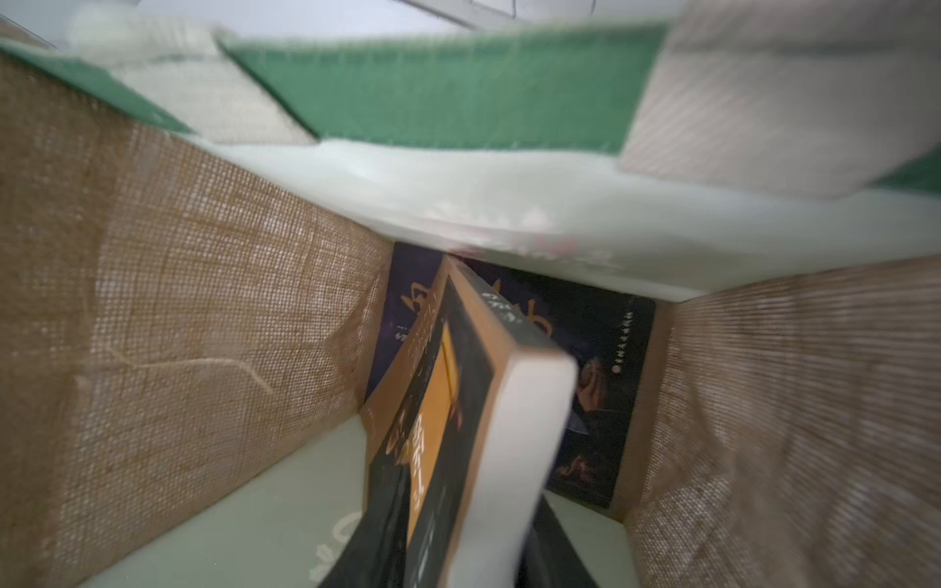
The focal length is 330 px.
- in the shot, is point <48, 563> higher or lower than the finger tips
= lower
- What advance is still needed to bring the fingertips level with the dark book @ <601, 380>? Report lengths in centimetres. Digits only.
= 12.7
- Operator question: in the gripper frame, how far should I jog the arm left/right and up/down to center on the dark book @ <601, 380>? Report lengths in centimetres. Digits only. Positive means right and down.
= (+10.4, +7.3)
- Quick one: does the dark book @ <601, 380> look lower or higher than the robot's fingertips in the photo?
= higher
